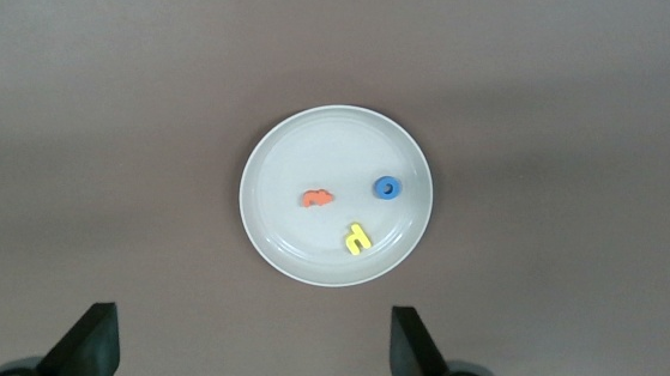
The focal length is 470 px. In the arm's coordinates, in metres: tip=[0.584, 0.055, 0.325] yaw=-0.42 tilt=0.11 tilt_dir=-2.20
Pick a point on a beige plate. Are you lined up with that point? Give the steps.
Beige plate: pixel (276, 219)
Where the gripper would land: (282, 137)
Error right in the image ≈ -0.008 m
Error up in the image ≈ -0.092 m
Image right, in the arm's axes = (cos(yaw), sin(yaw)) = (cos(-0.42), sin(-0.42)) = (0.913, -0.408)
Image up, in the arm's axes = (-sin(yaw), cos(yaw)) = (0.408, 0.913)
Move = error right × image right + error up × image up = -0.008 × (0.913, -0.408) + (-0.092) × (0.408, 0.913) = (-0.045, -0.081) m
New position = tip + move = (0.584, 0.055) + (-0.045, -0.081) = (0.539, -0.026) m
Distance to move = √((-0.045)² + (-0.081)²) = 0.093 m
Lined up (within 0.02 m)? 0.093 ≥ 0.02, so no
